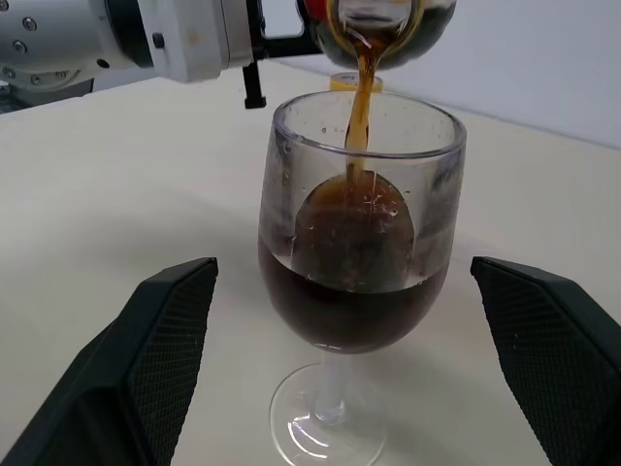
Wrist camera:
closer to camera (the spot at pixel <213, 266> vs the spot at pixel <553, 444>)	The spot at pixel <553, 444>
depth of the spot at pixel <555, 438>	7.0 cm
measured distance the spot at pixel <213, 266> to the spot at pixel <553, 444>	8.1 cm
